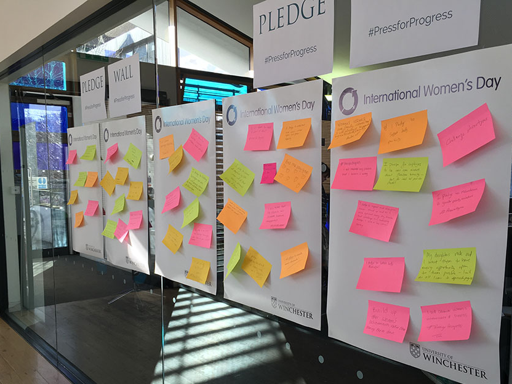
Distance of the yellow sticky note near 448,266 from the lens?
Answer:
Roughly 137.8 cm.
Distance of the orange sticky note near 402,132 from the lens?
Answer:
Roughly 142.8 cm.
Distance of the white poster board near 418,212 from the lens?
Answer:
Roughly 142.0 cm.
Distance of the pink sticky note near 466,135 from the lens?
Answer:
Roughly 133.6 cm.
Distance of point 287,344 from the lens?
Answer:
Roughly 181.0 cm.
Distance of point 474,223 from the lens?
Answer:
Roughly 134.1 cm.
